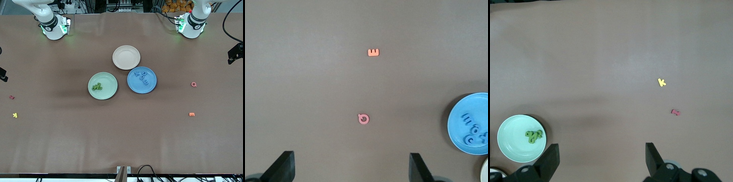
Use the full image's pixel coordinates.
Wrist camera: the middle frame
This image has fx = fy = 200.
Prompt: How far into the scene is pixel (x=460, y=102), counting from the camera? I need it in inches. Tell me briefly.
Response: The distance between the lens and pixel (x=460, y=102) is 23.4 inches.

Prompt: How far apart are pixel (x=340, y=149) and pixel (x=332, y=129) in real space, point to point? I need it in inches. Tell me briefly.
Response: The straight-line distance between pixel (x=340, y=149) and pixel (x=332, y=129) is 2.9 inches.

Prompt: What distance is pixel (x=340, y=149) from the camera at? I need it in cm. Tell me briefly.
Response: The range from the camera to pixel (x=340, y=149) is 65.0 centimetres.

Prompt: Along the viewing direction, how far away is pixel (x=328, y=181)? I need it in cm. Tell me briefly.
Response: Along the camera's viewing axis, pixel (x=328, y=181) is 66.7 centimetres out.

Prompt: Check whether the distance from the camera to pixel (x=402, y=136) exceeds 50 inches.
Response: No

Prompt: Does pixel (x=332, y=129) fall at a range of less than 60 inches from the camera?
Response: Yes

